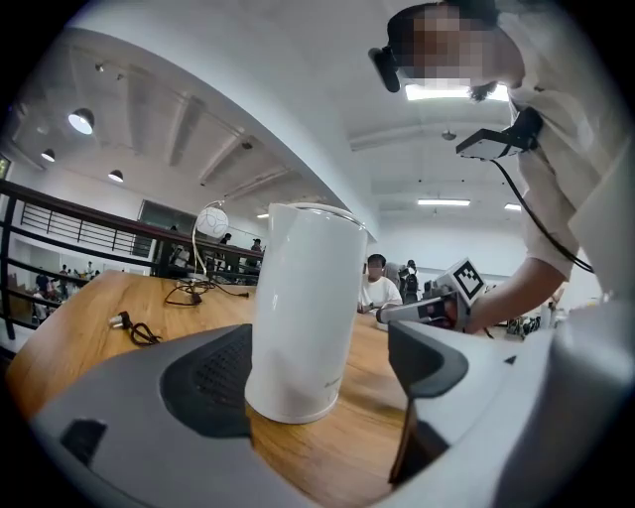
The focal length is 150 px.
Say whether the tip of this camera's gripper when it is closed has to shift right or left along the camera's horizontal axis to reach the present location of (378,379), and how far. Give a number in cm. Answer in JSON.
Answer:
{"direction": "right", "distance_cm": 10.6}

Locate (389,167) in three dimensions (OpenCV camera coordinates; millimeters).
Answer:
(1643, -2011, 3019)

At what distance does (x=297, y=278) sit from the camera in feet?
0.462

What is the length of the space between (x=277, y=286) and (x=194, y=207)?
6.292m

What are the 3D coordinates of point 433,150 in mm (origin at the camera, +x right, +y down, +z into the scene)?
(2222, -2009, 2144)

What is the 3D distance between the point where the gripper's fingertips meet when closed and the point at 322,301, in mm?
33

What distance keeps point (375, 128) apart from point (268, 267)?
330.7 cm

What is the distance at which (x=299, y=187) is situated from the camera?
4.535m

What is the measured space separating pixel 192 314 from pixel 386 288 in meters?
1.539

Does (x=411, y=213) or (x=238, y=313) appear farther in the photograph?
(x=411, y=213)

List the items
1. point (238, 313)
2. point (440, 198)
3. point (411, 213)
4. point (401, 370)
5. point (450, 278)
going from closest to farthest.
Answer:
point (401, 370)
point (450, 278)
point (238, 313)
point (440, 198)
point (411, 213)

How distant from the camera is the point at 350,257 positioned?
157mm

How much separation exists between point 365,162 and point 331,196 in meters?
1.592

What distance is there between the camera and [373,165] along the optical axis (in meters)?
3.103

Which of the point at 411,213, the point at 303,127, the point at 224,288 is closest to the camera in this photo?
the point at 224,288

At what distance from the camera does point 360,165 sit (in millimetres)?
3163

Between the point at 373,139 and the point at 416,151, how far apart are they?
915mm

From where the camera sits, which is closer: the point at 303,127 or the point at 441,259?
the point at 303,127

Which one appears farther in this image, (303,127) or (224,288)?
(303,127)

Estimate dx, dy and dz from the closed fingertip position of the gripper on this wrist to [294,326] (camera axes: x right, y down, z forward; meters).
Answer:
(-0.032, 0.018, 0.025)

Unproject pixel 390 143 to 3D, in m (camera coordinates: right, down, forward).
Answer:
(1.295, -1.995, 2.200)

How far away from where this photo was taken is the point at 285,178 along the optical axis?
417.2 centimetres

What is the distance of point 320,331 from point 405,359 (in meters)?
0.089

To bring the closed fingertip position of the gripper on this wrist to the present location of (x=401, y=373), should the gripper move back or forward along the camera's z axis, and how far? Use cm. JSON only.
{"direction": "back", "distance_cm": 4.4}

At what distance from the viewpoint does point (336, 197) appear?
2.424 metres

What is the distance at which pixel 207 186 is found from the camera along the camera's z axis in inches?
180.26

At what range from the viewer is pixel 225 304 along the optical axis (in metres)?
0.483
